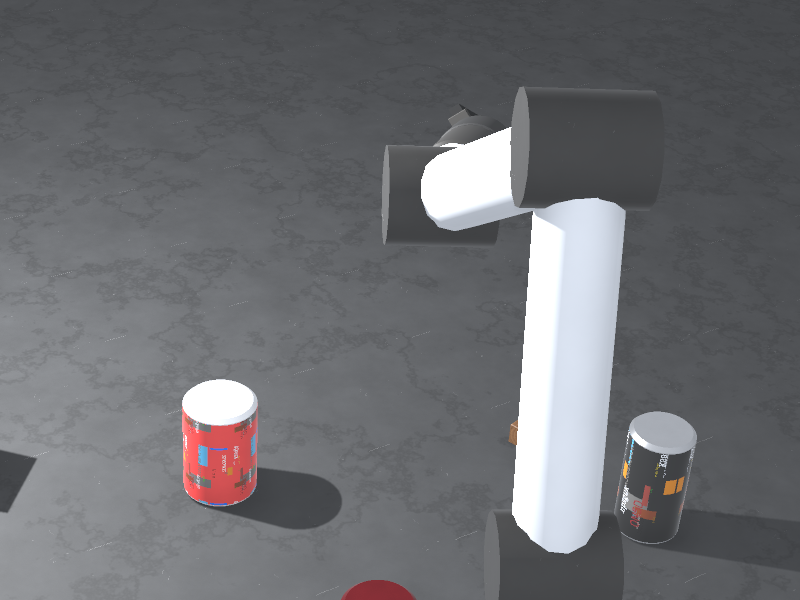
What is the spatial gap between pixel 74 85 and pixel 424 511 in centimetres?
110.3

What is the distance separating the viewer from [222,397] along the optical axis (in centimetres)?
149.7

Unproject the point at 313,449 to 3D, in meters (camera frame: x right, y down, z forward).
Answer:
(-0.092, 0.159, 1.613)

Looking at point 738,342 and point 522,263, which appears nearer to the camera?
point 738,342

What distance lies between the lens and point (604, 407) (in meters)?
1.161

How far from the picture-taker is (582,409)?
45.11 inches

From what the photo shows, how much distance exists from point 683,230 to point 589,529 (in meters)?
0.956

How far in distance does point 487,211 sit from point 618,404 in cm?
54.9

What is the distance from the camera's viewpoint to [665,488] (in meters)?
1.474

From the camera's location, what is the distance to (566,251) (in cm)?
111.1

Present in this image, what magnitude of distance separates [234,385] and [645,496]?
421 millimetres

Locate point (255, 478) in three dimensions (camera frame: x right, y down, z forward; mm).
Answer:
(-147, 181, 1539)

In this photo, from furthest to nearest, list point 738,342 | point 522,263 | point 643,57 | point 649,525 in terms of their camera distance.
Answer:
point 643,57 → point 522,263 → point 738,342 → point 649,525

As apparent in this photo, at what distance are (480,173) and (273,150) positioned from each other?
1.027 meters

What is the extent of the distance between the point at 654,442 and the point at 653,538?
0.369ft

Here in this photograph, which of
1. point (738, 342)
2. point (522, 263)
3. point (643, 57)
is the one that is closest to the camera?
point (738, 342)

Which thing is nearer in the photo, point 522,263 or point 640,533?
point 640,533

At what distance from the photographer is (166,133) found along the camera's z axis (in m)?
2.220

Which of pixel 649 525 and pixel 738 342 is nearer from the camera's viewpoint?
pixel 649 525

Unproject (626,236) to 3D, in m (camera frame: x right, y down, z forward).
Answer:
(0.306, -0.086, 2.045)

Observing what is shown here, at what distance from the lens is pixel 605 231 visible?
1109 mm

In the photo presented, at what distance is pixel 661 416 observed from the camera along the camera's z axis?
4.904 feet

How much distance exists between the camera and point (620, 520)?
152.0cm
